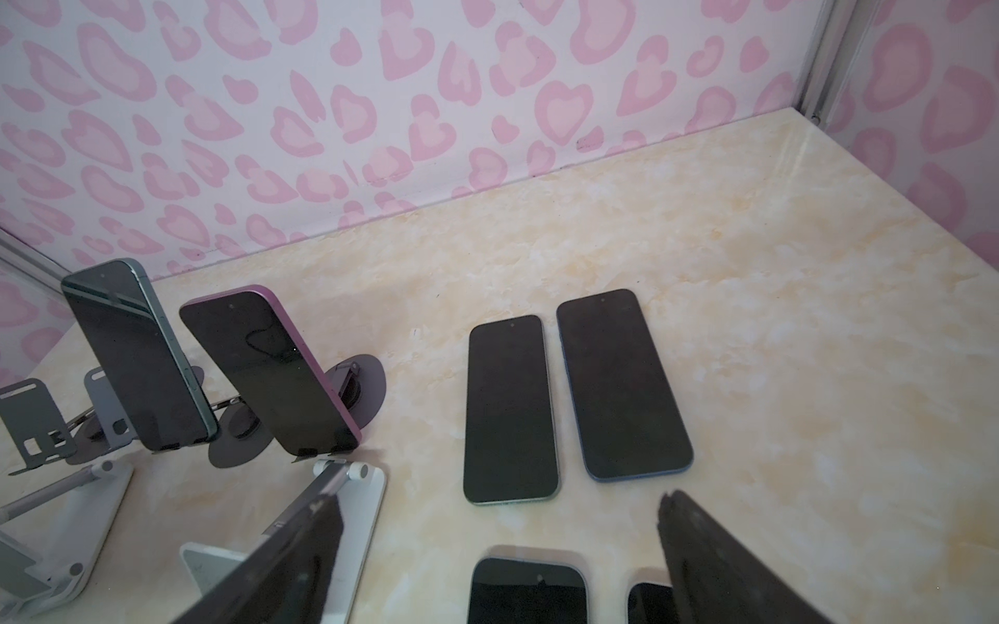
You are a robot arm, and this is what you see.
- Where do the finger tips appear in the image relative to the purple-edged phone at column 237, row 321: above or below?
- In the image, the finger tips are below the purple-edged phone at column 237, row 321.
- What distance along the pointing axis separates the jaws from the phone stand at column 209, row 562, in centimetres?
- 5.2 cm forward.
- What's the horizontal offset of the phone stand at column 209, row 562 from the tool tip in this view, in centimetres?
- Roughly 15.4 cm left.
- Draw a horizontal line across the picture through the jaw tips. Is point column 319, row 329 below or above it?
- Point column 319, row 329 appears above the jaw tips in the picture.
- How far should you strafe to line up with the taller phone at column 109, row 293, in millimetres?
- That's 290 mm left.
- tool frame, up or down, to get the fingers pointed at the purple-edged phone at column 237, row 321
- Move the gripper down.
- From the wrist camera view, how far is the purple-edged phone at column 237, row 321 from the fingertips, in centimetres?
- About 22.5 cm from the purple-edged phone at column 237, row 321.
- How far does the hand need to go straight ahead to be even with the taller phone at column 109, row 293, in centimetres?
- 18.3 cm along the approach axis.
